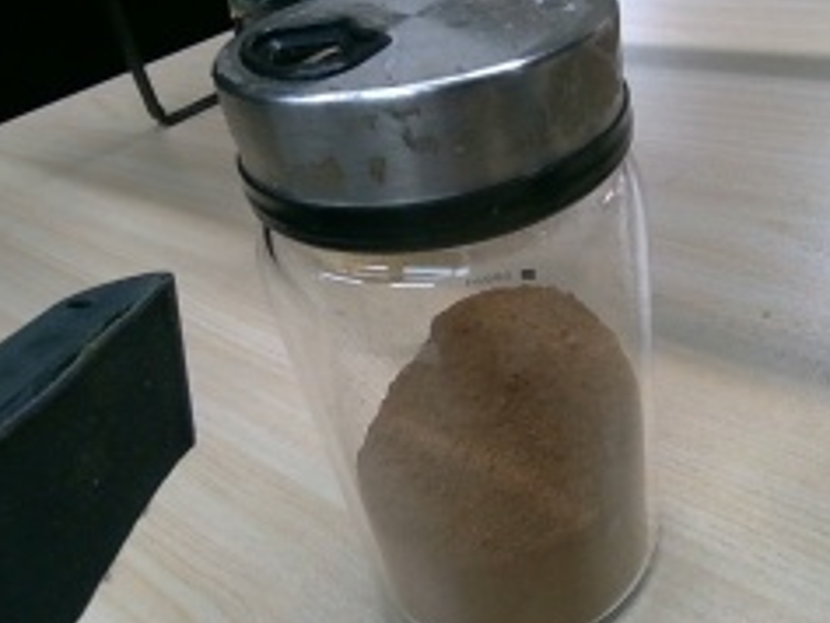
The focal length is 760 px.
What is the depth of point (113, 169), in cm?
36.8
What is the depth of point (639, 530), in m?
0.140
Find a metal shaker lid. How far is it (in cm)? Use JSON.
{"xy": [425, 96], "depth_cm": 8.2}
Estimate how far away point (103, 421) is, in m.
0.074
